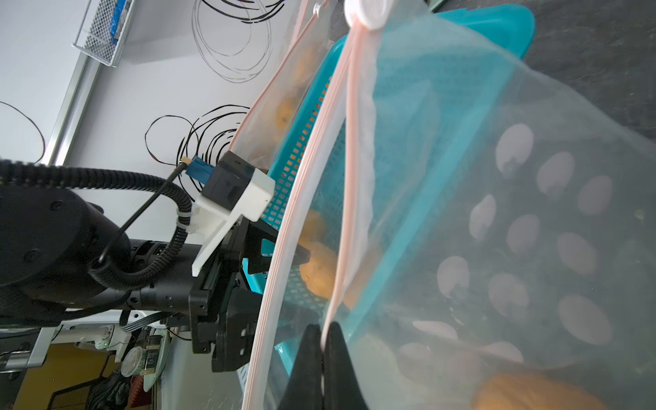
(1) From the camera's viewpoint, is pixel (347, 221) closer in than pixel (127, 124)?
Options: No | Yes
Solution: Yes
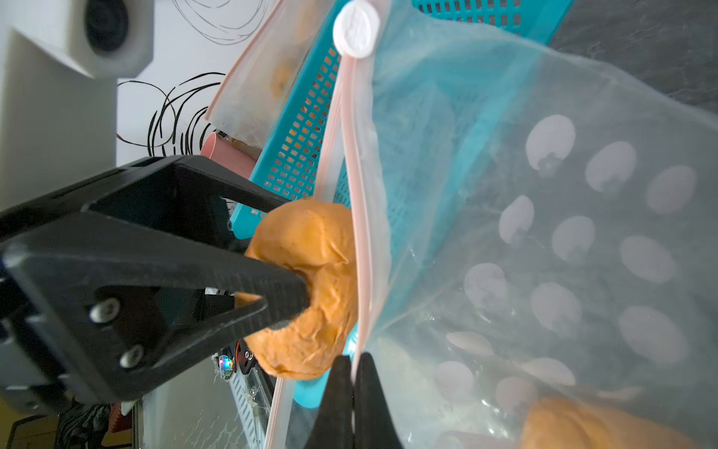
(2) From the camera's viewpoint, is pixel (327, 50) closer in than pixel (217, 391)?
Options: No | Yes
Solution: Yes
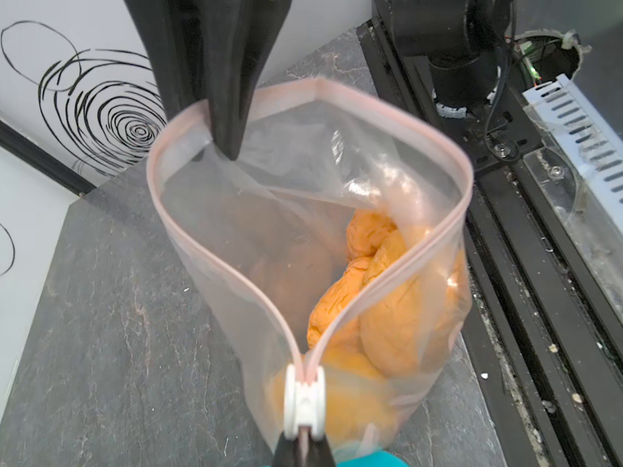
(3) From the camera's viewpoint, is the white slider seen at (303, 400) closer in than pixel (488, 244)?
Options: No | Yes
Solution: Yes
